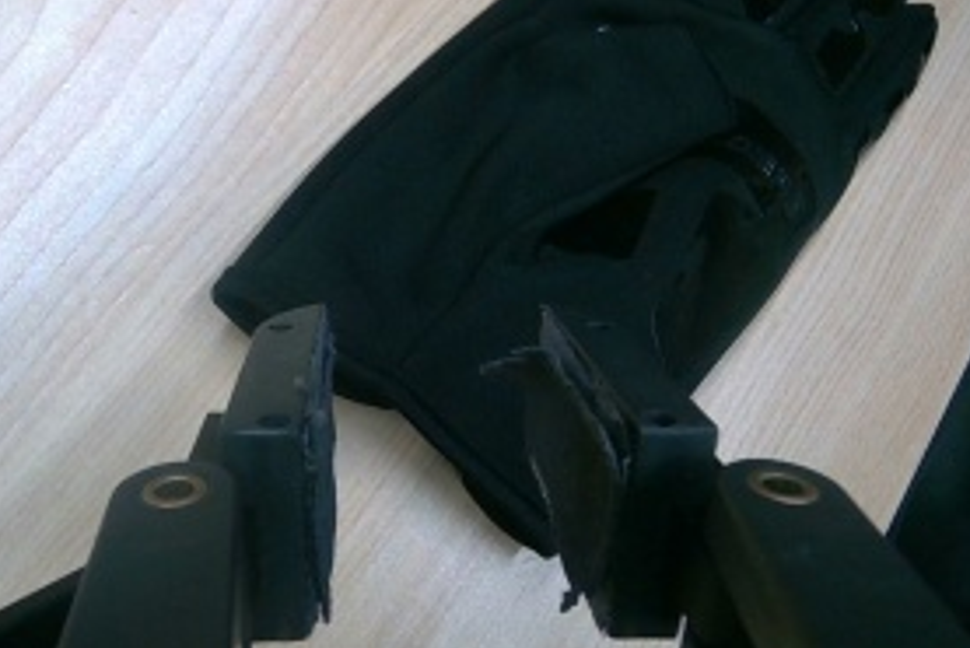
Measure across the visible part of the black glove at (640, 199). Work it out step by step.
Real size ≈ 9.7 cm
Edges: (451, 39), (761, 301)
Size in pixels = sqrt((761 - 451)^2 + (301 - 39)^2) = 406 px
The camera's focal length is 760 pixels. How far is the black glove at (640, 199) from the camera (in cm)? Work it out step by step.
Distance from the camera = focal length * real size / size in pixels = 760 * 9.7 / 406 = 18.2 cm
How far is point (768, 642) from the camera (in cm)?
6.3
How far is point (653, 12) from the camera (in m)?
0.186
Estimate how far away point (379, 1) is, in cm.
18.8
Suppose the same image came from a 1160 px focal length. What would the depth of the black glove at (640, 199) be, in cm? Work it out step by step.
Distance from the camera = focal length * real size / size in pixels = 1160 * 9.7 / 406 = 27.7 cm
